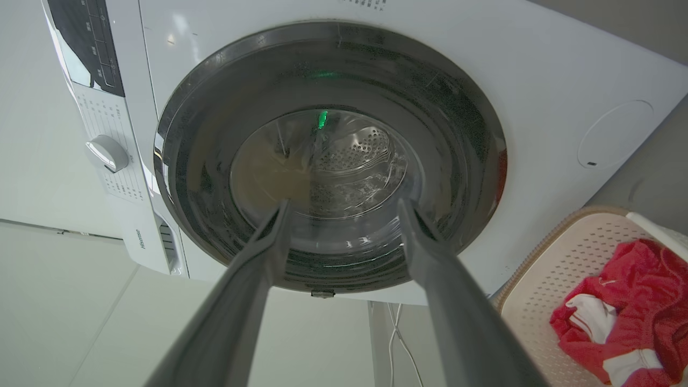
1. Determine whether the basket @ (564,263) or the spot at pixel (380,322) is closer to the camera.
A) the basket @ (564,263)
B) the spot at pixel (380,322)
A)
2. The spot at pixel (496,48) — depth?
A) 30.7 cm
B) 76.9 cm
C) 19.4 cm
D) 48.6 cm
A)
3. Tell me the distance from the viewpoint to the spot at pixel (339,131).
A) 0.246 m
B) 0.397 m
B)
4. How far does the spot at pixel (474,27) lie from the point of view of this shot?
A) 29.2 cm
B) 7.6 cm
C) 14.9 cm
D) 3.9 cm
A)
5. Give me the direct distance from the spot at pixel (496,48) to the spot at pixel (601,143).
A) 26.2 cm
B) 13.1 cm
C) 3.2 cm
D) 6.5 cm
A)
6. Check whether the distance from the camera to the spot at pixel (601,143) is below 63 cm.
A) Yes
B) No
A)
